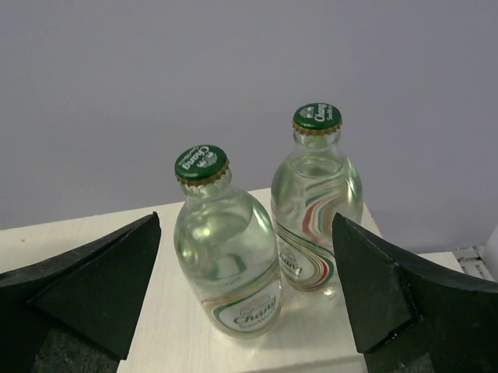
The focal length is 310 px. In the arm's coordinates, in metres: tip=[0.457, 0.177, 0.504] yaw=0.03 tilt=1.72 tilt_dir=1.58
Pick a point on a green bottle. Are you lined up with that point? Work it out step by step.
Green bottle: pixel (226, 245)
Where the gripper would land if lowered vertically: (257, 274)
Offset right in the picture ~ -0.013 m
Offset up in the picture ~ 0.001 m
Picture right, in the arm's axes = (cos(yaw), sin(yaw)) = (cos(0.03), sin(0.03)) = (1.000, 0.030)
Picture up, in the arm's axes = (-sin(yaw), cos(yaw)) = (-0.030, 1.000)
Move = offset right * picture right + offset up * picture up = -0.013 * (1.000, 0.030) + 0.001 * (-0.030, 1.000) = (-0.013, 0.001) m
New position = tip + move = (0.457, 0.177) + (-0.013, 0.001) = (0.444, 0.178) m
Length of the move = sqrt((-0.013)**2 + 0.001**2) = 0.013 m
Lined up (within 0.02 m)? 0.013 < 0.02, so yes
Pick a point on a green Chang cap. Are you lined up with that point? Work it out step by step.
Green Chang cap: pixel (201, 165)
Where the gripper would land if lowered vertically: (257, 274)
Offset right in the picture ~ -0.018 m
Offset up in the picture ~ 0.015 m
Picture right, in the arm's axes = (cos(yaw), sin(yaw)) = (cos(0.03), sin(0.03)) = (1.000, 0.030)
Picture up, in the arm's axes = (-sin(yaw), cos(yaw)) = (-0.030, 1.000)
Move = offset right * picture right + offset up * picture up = -0.018 * (1.000, 0.030) + 0.015 * (-0.030, 1.000) = (-0.018, 0.014) m
New position = tip + move = (0.457, 0.177) + (-0.018, 0.014) = (0.439, 0.191) m
Length of the move = sqrt((-0.018)**2 + 0.014**2) = 0.023 m
Lined up (within 0.02 m)? 0.023 >= 0.02, so no
